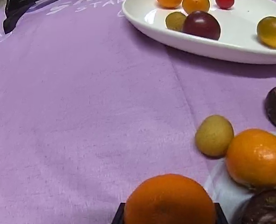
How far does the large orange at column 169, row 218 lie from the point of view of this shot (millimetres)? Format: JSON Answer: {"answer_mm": 83}
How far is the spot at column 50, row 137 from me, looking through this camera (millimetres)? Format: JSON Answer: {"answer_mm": 162}
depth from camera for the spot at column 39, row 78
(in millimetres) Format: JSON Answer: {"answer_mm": 217}
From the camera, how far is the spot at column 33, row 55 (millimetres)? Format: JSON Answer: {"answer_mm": 253}
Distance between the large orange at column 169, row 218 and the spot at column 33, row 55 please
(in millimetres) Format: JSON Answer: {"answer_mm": 256}
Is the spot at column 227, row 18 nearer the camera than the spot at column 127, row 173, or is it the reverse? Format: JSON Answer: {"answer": "spot at column 127, row 173"}
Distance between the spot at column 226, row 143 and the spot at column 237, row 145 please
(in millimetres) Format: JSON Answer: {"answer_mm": 18}
